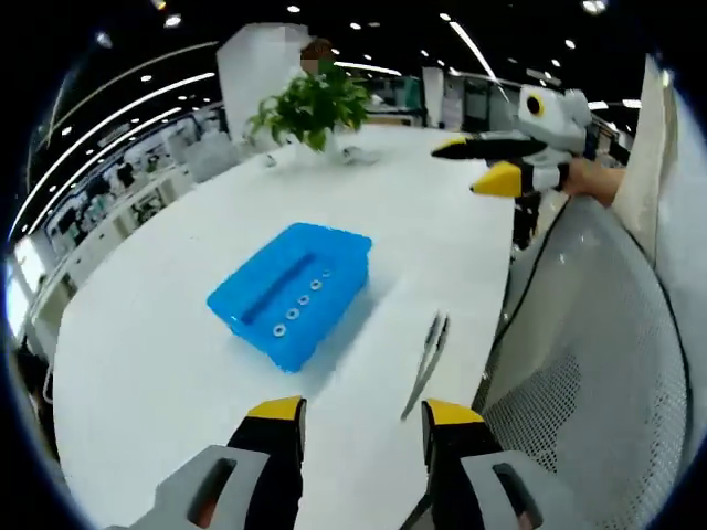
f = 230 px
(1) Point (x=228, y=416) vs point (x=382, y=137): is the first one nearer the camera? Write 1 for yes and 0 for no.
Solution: 1
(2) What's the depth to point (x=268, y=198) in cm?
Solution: ~52.4 cm
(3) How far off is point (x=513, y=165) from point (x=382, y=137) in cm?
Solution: ~111.7 cm
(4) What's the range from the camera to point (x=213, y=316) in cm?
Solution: ~26.7 cm
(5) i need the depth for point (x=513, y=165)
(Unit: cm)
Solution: ~16.1 cm
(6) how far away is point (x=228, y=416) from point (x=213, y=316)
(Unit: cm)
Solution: ~14.6 cm
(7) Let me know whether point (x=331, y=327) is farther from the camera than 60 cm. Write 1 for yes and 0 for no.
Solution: 0
